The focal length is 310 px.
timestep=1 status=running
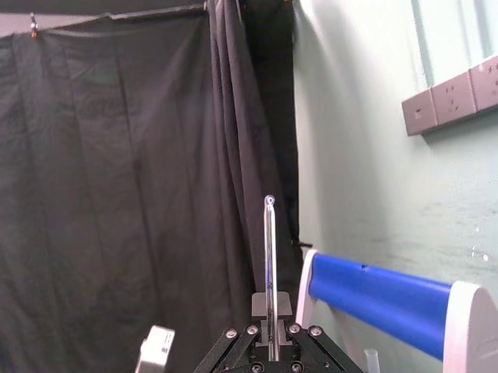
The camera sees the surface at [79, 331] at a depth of 1.130 m.
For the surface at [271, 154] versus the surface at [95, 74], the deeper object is the surface at [95, 74].
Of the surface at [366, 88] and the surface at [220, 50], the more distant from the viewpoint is the surface at [220, 50].
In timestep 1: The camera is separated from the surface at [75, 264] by 1.144 m.
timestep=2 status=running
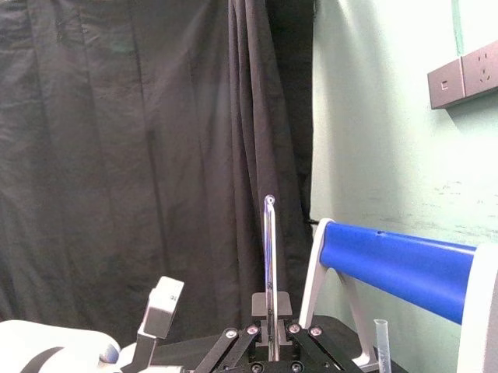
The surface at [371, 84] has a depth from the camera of 0.957 m.
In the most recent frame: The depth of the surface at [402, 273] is 0.341 m.
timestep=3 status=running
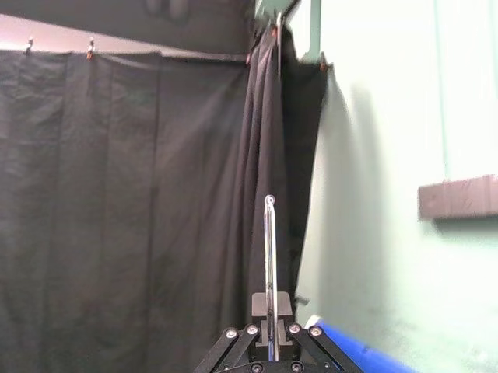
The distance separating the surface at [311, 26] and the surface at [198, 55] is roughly 0.584 m.
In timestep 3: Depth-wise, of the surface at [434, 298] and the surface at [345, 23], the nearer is the surface at [434, 298].
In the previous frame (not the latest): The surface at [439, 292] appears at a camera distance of 0.291 m.
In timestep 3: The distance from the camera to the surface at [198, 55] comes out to 1.337 m.
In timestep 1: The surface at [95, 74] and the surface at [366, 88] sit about 1.007 m from each other.
